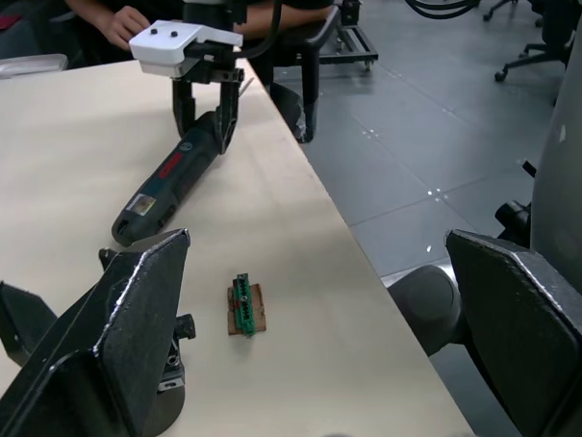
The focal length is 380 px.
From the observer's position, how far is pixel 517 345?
0.070 meters

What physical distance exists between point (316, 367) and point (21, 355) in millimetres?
170

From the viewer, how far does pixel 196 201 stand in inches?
14.64

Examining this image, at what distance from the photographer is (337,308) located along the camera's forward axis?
0.941 ft

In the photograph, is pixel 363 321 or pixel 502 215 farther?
pixel 502 215

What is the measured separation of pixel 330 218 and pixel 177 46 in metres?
0.194

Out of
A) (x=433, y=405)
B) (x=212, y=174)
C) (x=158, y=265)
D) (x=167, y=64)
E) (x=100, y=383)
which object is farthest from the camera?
(x=212, y=174)

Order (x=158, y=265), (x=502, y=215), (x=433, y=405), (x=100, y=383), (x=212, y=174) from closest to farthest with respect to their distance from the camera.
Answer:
(x=100, y=383)
(x=158, y=265)
(x=433, y=405)
(x=212, y=174)
(x=502, y=215)

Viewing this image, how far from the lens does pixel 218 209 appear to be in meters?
0.364

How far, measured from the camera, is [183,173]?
0.357 m

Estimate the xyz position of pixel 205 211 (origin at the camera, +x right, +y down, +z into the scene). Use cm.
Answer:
(-8.3, -0.7, 36.2)

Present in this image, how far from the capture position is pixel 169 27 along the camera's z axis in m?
0.310

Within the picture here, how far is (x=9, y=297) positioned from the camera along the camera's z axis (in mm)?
151

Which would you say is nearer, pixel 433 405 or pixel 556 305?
pixel 556 305

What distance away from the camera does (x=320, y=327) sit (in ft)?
0.906

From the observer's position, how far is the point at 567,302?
0.065 metres

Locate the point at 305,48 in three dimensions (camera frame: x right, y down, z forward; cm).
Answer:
(3.0, -37.0, 81.8)

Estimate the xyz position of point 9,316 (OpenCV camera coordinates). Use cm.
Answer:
(-11.4, 4.0, 15.0)

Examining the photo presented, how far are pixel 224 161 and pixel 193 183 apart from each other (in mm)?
58

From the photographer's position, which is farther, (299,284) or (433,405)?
(299,284)

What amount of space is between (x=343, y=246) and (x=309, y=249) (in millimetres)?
30
